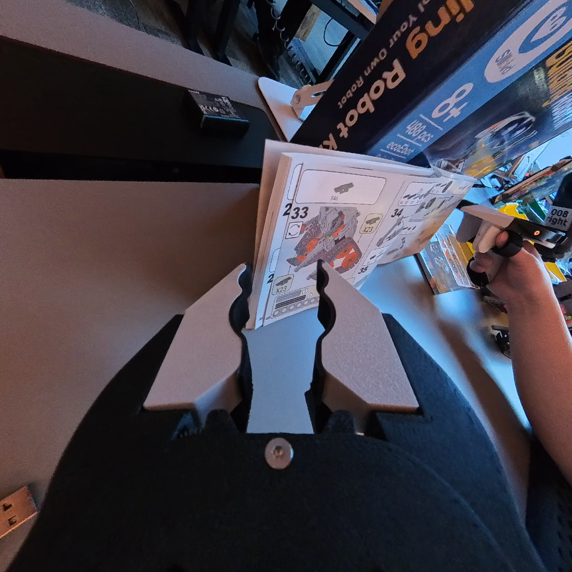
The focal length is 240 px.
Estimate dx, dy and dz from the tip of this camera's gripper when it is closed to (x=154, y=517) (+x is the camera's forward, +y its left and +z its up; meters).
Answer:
(-0.111, 0.022, -0.055)

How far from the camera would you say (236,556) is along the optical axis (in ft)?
0.125

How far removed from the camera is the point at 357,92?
0.155 metres

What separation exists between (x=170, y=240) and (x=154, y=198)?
0.036 m

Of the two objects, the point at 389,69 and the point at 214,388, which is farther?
the point at 389,69

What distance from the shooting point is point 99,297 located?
0.462ft

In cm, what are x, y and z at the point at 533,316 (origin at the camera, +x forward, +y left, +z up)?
(37.6, -38.8, -4.8)

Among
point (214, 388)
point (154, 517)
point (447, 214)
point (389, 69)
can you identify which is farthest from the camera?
point (447, 214)

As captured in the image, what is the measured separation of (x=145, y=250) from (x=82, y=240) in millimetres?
34

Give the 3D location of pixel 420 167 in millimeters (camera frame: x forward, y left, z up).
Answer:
(179, -100, 88)

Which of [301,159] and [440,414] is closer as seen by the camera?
[440,414]

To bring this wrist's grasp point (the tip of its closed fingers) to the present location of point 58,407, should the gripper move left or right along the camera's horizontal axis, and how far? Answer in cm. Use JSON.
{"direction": "left", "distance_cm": 10.9}

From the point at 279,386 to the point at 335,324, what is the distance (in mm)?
116

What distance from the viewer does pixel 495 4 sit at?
0.343ft

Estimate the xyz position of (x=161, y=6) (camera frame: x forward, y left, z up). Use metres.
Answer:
(1.430, 0.739, 1.666)

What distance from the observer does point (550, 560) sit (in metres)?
0.267

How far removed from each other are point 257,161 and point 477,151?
0.221m

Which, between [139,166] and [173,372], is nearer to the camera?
[173,372]

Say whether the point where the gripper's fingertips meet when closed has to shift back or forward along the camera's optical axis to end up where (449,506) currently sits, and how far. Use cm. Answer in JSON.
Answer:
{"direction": "back", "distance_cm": 11.0}

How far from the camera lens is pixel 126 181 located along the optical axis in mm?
176

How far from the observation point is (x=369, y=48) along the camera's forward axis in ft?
0.475

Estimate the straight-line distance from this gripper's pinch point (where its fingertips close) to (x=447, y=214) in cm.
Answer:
33.3

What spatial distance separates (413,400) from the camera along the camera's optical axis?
0.210ft

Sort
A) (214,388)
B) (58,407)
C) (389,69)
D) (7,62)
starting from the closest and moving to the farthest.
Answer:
(214,388) → (58,407) → (389,69) → (7,62)

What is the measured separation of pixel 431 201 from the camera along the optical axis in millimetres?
267

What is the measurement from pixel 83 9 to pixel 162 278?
0.260 metres

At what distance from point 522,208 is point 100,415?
116.4cm
